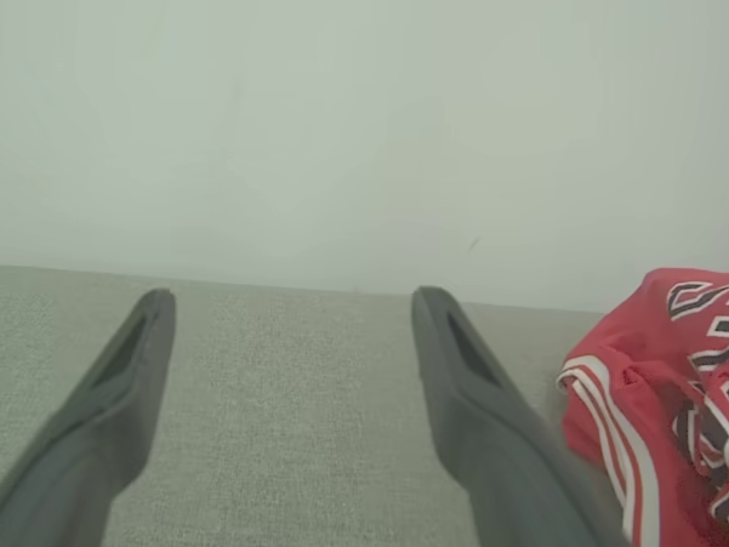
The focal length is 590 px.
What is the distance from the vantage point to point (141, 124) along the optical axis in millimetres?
569

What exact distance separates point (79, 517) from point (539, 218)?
0.648 metres

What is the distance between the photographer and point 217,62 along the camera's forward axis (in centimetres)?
56.0

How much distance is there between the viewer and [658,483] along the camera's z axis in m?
0.261

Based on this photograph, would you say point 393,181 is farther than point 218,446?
Yes

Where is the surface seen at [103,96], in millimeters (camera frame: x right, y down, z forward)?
(-258, -177, 554)

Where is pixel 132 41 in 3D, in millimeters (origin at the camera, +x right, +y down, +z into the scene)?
(-223, -225, 542)

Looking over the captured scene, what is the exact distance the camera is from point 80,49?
0.536 m

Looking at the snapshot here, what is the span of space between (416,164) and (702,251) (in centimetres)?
35.0

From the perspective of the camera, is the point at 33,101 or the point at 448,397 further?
the point at 33,101

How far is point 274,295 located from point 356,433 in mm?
178

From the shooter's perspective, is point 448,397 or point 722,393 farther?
point 722,393

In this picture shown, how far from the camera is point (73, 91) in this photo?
54.8 centimetres

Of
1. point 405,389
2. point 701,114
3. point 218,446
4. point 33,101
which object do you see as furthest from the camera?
point 701,114

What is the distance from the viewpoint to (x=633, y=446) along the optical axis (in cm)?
27.8

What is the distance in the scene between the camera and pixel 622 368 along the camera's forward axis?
11.87 inches

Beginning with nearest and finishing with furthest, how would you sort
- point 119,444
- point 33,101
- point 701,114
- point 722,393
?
point 119,444
point 722,393
point 33,101
point 701,114

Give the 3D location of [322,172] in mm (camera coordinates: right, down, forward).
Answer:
(-46, -106, 614)

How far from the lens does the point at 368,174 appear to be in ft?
2.038

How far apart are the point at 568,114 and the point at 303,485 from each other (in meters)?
0.504

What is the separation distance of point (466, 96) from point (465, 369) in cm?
55.8

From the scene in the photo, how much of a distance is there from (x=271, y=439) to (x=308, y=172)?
1.216 feet

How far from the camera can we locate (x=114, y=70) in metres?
0.547
